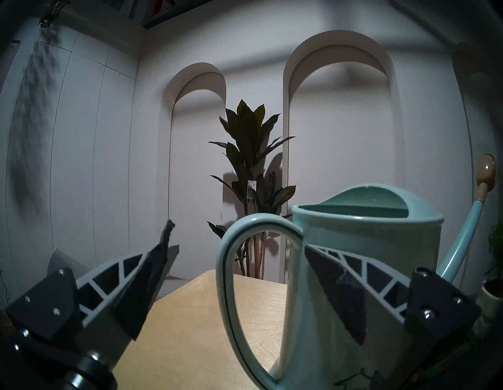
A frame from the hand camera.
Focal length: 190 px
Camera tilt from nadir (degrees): 88
